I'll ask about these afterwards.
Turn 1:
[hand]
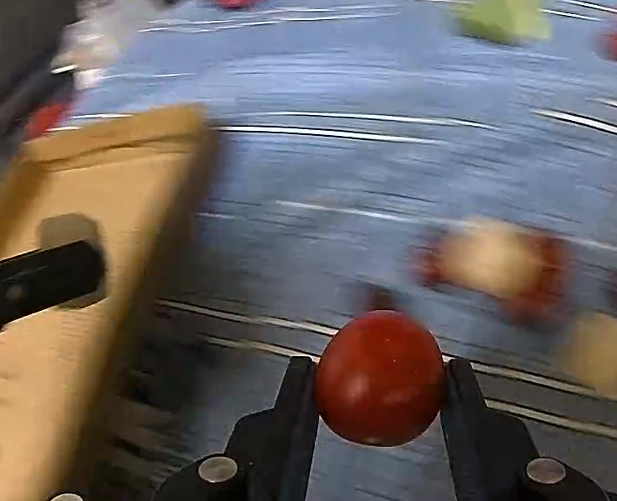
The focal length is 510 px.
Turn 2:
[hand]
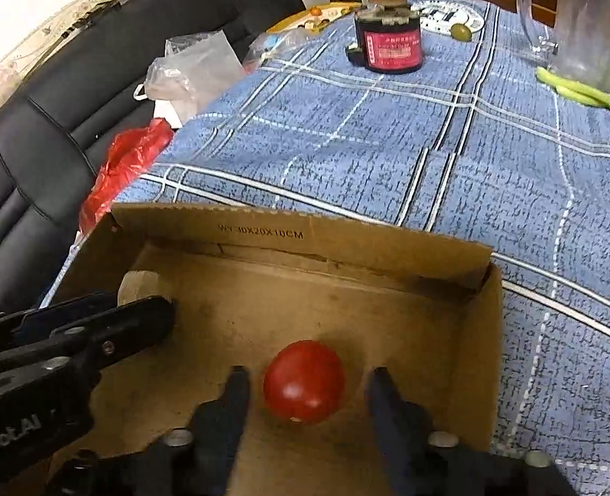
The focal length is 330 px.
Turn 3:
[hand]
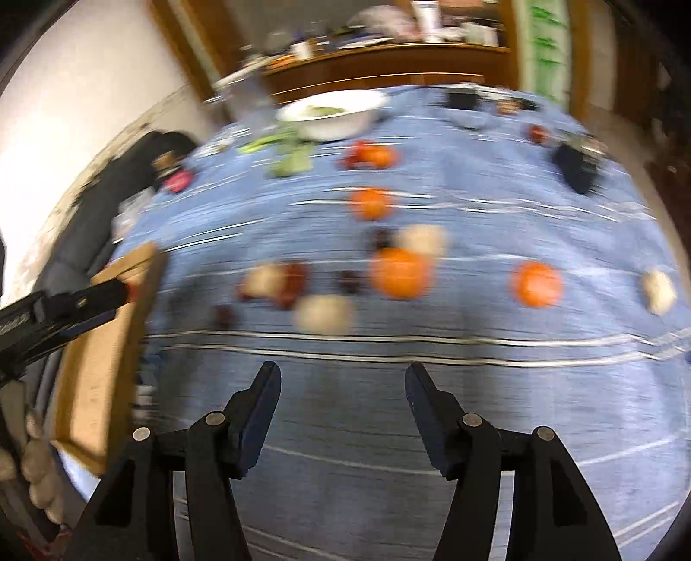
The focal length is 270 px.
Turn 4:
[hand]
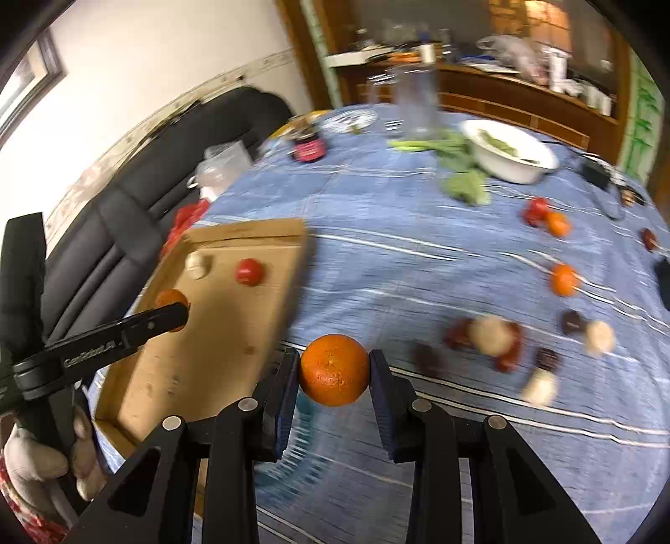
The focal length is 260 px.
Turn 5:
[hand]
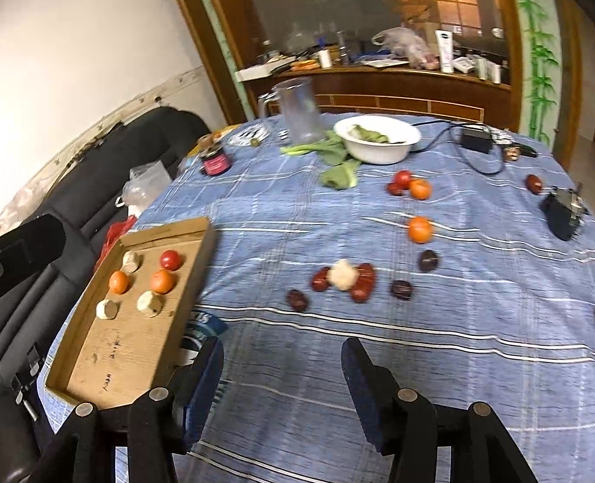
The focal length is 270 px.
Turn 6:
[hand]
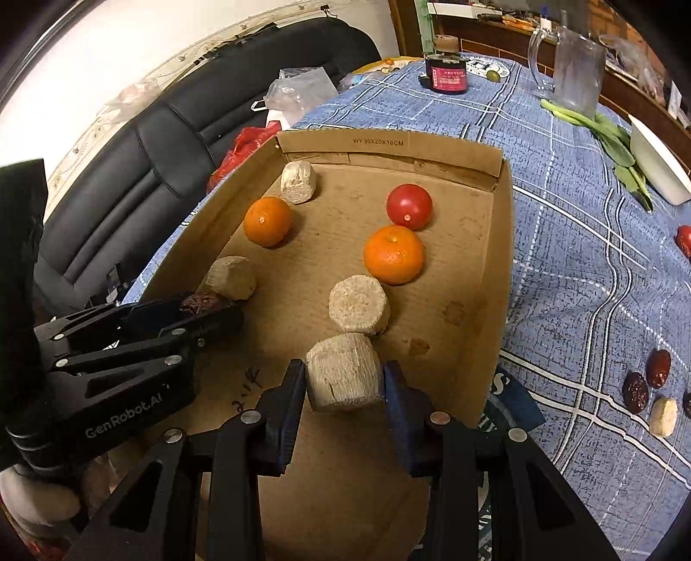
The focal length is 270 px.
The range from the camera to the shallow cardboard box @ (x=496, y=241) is 5.4 inches.
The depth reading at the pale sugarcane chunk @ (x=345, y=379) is 4.1 inches.
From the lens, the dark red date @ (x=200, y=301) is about 5.9 inches away.
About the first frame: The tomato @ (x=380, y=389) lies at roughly 4.2 inches from the camera.
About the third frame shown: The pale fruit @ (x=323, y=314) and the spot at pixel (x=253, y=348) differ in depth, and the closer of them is the pale fruit @ (x=323, y=314).
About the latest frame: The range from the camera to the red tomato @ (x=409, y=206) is 5.9 inches.
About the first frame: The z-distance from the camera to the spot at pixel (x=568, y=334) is 7.5 inches.
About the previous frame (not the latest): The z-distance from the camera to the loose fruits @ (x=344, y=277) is 10.3 inches.
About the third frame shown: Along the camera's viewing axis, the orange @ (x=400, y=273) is 6.8 inches out.
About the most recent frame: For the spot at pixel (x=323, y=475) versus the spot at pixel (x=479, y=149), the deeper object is the spot at pixel (x=479, y=149).
